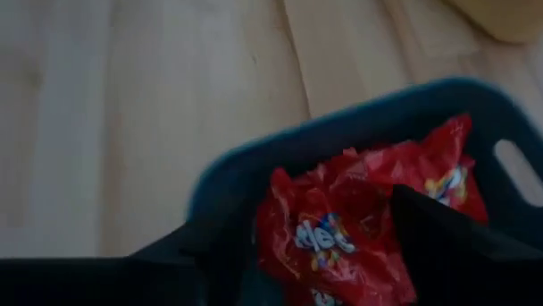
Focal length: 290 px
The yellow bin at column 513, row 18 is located 19.3 centimeters from the end effector's fingertips.
